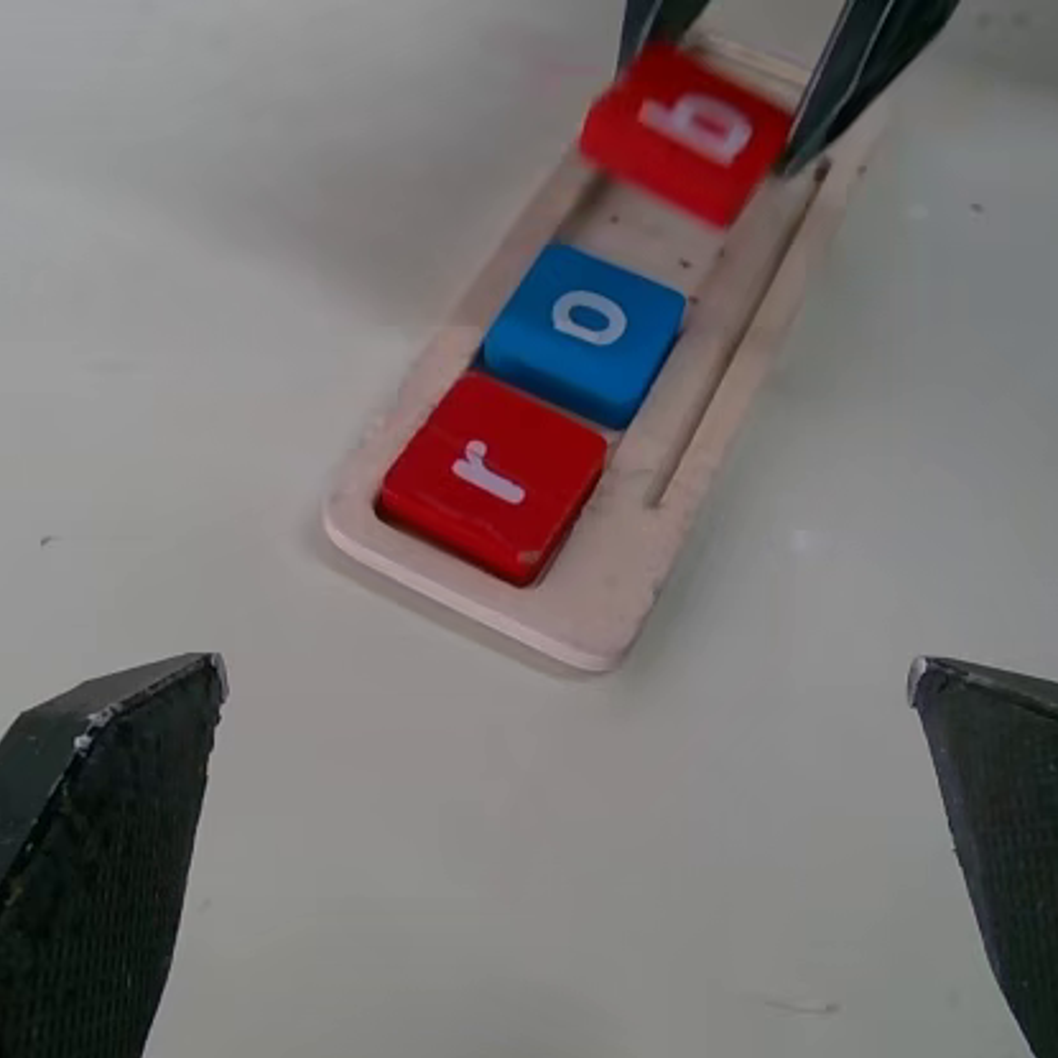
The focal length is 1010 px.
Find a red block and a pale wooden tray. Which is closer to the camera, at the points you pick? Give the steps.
Red block: pixel (674, 128), depth ~ 17.3 cm
Pale wooden tray: pixel (743, 274), depth ~ 20.9 cm
Comparison: 17.3 < 20.9
Closer: red block
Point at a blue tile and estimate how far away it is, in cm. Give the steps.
Pixel: (585, 332)
Opposite edges: (511, 300), (658, 366)
Size in pixels = sqrt((658 - 511)**2 + (366 - 300)**2) = 161 px
Actual size ~ 3.1 cm
Depth = focal length * actual size / size in pixels = 1010 * 3.1 / 161 = 19.4 cm
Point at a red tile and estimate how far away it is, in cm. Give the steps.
Pixel: (498, 470)
Opposite edges: (417, 436), (574, 517)
Size in pixels = sqrt((574 - 417)**2 + (517 - 436)**2) = 177 px
Actual size ~ 3.1 cm
Depth = focal length * actual size / size in pixels = 1010 * 3.1 / 177 = 17.7 cm
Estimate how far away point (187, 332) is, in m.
0.194
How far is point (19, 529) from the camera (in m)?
0.174
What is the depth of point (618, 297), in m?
0.194
